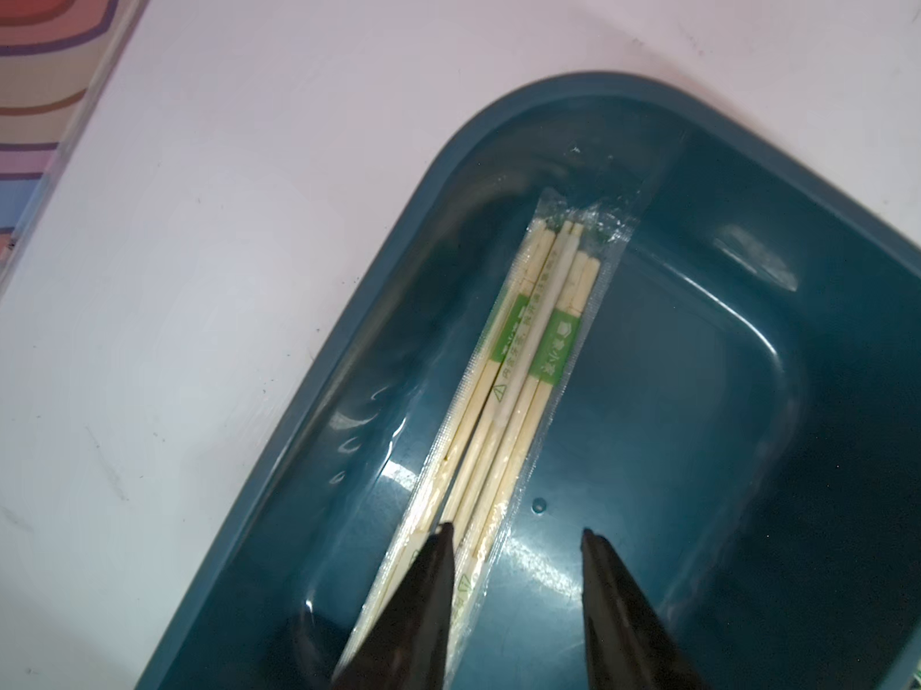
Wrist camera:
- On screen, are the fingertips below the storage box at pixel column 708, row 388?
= yes
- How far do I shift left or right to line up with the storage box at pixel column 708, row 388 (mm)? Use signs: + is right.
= 79
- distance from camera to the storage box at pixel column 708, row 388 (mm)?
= 155
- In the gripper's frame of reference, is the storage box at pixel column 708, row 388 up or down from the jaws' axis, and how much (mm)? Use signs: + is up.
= 2
